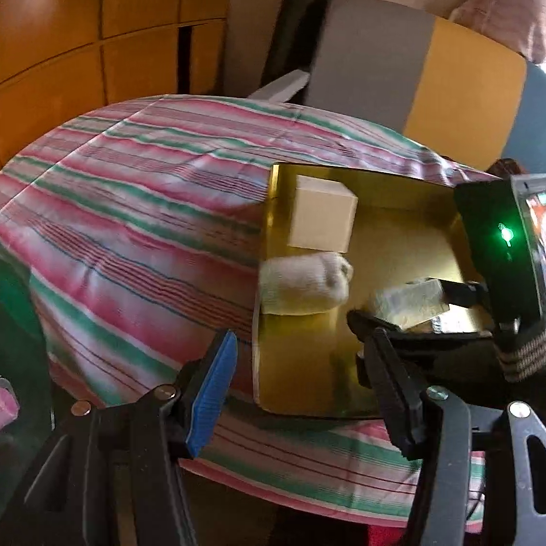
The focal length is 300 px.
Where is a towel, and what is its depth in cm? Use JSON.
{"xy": [301, 282], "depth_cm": 22.6}
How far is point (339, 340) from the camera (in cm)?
24.3
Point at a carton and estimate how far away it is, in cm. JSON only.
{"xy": [408, 302], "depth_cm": 20.1}
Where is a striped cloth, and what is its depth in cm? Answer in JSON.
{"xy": [137, 208], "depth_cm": 31.8}
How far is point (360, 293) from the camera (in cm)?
28.0
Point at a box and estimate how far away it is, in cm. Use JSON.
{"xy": [320, 220], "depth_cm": 24.5}
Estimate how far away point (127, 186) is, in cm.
34.2
